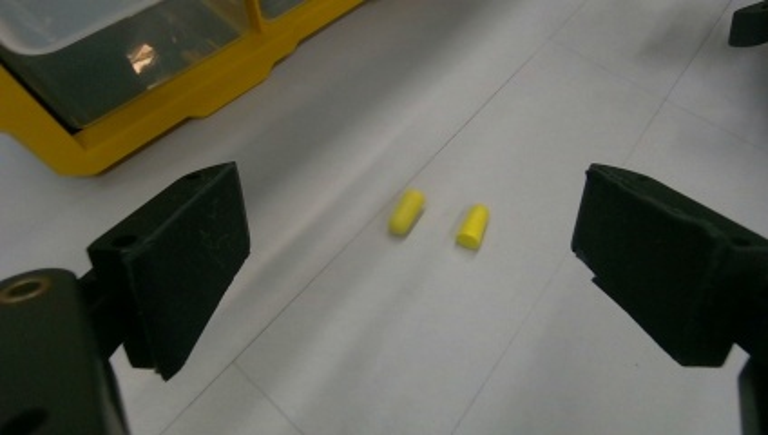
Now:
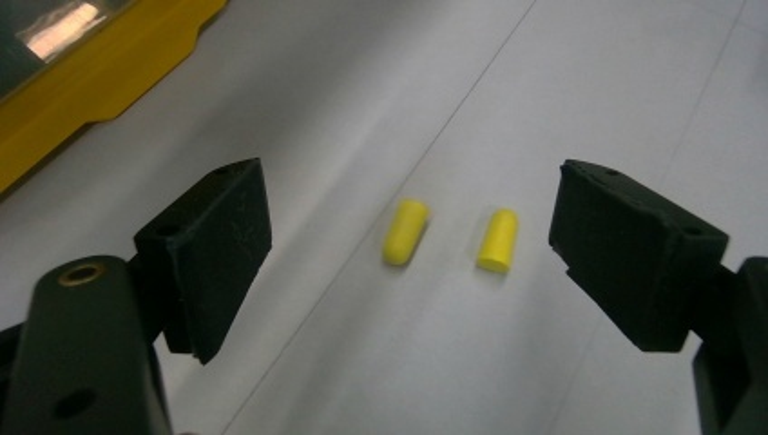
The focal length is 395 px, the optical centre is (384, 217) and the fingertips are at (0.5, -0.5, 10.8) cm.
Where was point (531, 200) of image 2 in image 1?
[501, 201]
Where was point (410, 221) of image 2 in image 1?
[411, 203]
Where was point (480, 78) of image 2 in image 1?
[473, 117]
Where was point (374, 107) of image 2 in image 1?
[392, 129]
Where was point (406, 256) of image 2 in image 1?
[406, 229]
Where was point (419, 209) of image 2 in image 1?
[418, 197]
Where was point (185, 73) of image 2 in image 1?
[259, 92]
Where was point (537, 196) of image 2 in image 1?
[505, 199]
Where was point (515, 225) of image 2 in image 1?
[486, 215]
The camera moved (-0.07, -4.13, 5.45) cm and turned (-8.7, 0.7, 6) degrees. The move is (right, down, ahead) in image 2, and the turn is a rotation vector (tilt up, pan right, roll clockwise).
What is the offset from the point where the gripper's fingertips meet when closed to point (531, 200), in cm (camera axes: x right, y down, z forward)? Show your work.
In image 1: (501, 201)
Lens distortion: small
With the camera's turn undone = (501, 201) rotated by (8.7, -0.7, -6) degrees = (493, 128)
Parallax in y = 128 - 200 = -72 px
Pixels from centre = 128 - 217 = -89 px
Depth = (focal length * move down - pixels from centre * move ahead) / parallax = (395 * (-4.13) - (-89) * 5.45) / (-72) = (-1631.35 - (-485.05)) / (-72) = -1146.3 / (-72) = 15.9 cm
Right of the camera = (x - centre x) * depth / focal length = (531 - 384) * 15.9 / 395 = 5.9 cm
Down from the camera = (y - centre y) * depth / focal length = (200 - 217) * 15.9 / 395 = -0.7 cm
From the fingertips = (right, down, depth) - fingertips = (5.9, -0.7, 15.9) - (0.5, -0.5, 10.8) = (5.4, -0.2, 5.1) cm
Would the fingertips close on that exact spot? no
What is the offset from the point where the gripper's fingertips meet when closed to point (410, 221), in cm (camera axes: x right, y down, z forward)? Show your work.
In image 1: (411, 203)
Lens distortion: small
With the camera's turn undone = (411, 203) rotated by (8.7, -0.7, -6) degrees = (402, 140)
Parallax in y = 140 - 221 = -81 px
Pixels from centre = 140 - 217 = -77 px
Depth = (focal length * move down - pixels from centre * move ahead) / parallax = (395 * (-4.13) - (-77) * 5.45) / (-81) = (-1631.35 - (-419.65)) / (-81) = -1211.7 / (-81) = 15.0 cm
Right of the camera = (x - centre x) * depth / focal length = (410 - 384) * 15.0 / 395 = 1.0 cm
Down from the camera = (y - centre y) * depth / focal length = (221 - 217) * 15.0 / 395 = 0.2 cm
From the fingertips = (right, down, depth) - fingertips = (1.0, 0.2, 15.0) - (0.5, -0.5, 10.8) = (0.5, 0.7, 4.2) cm
Would the fingertips close on that exact spot? no
